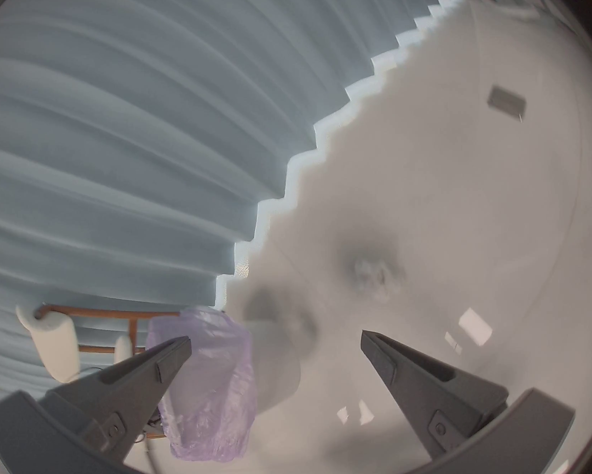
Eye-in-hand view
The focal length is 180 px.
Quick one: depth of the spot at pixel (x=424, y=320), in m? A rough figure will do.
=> 0.33 metres.
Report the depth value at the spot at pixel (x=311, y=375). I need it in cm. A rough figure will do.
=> 44 centimetres.
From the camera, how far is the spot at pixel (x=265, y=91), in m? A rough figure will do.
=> 0.40 metres.
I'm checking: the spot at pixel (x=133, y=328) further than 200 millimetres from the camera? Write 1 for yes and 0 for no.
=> 1
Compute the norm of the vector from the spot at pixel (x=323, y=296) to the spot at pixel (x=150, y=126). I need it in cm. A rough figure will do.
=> 60 centimetres.
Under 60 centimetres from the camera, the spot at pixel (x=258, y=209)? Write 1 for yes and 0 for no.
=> 0
